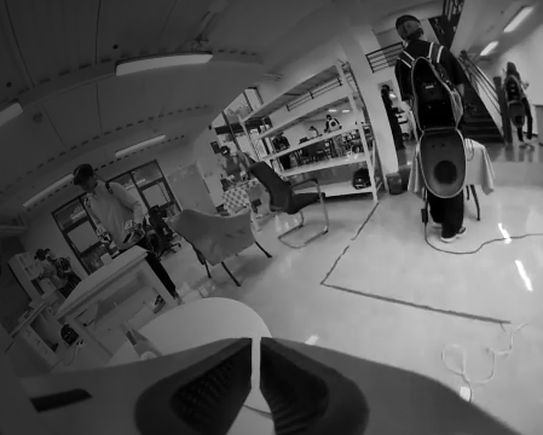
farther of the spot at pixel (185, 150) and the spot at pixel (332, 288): spot at pixel (185, 150)
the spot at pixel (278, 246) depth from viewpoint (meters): 2.06
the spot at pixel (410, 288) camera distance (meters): 0.90
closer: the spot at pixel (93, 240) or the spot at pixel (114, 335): spot at pixel (114, 335)
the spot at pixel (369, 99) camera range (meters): 2.17
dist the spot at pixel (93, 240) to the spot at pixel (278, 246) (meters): 4.89
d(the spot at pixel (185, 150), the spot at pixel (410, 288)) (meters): 5.68
